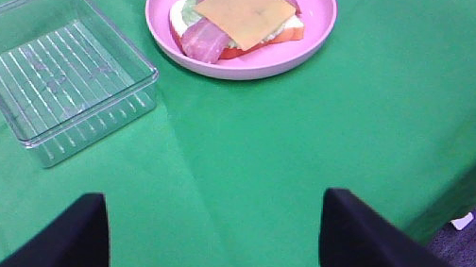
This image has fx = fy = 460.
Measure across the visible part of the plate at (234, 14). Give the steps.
True size ≈ 20.8 cm
Edges: (145, 14), (336, 14)
Size in the image = 336 - 145 = 191 px
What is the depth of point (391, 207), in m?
0.39
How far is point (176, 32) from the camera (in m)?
0.51
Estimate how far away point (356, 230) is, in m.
0.10
